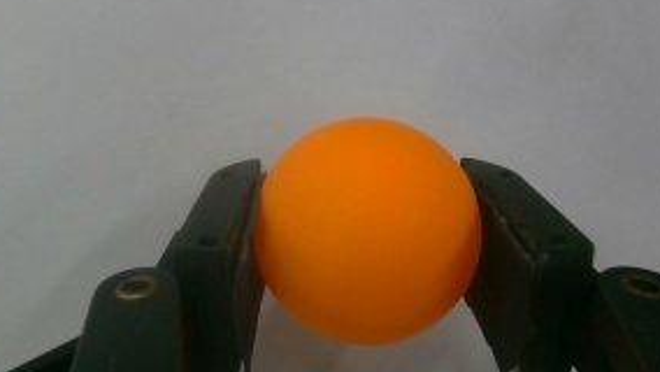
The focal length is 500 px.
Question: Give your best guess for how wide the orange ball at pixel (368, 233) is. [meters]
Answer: Around 0.03 meters

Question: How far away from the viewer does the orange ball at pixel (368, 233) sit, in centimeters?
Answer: Around 6 centimeters

